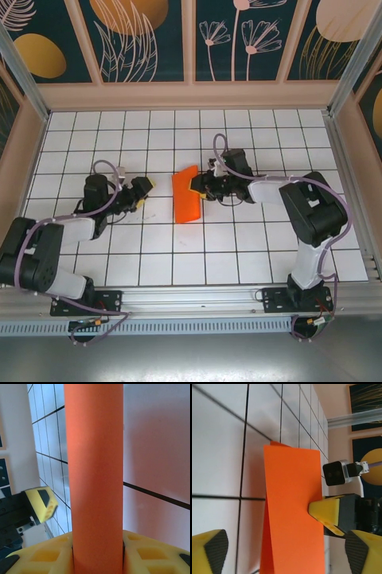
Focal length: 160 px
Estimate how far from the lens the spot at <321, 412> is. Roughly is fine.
65 centimeters

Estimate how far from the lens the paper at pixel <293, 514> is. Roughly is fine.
19 centimeters

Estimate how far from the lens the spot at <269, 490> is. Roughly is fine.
18 centimeters

